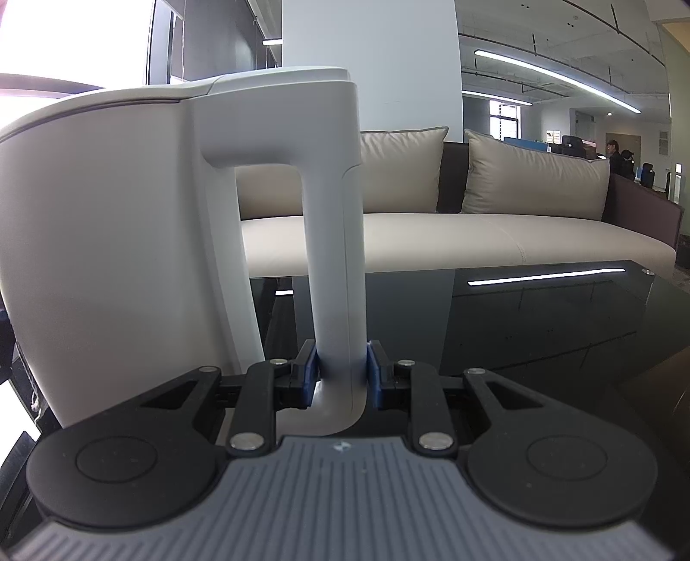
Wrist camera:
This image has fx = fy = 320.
Input: Report the depth value at the point at (x=506, y=34).
A) 693.9 centimeters
B) 413.3 centimeters
C) 1165.1 centimeters
Output: B
Input: Estimate the distance between the camera and the point at (x=429, y=143).
A) 116.5 centimeters
B) 73.0 centimeters
Output: A
Input: How do the point at (x=469, y=33) and the point at (x=618, y=294) compare, which is closer to the camera?
A) the point at (x=618, y=294)
B) the point at (x=469, y=33)
Output: A
Input: What's the length of the vector from the point at (x=506, y=34) to the point at (x=618, y=294)?
A) 355.3 centimeters
B) 196.7 centimeters
C) 642.0 centimeters
Output: C
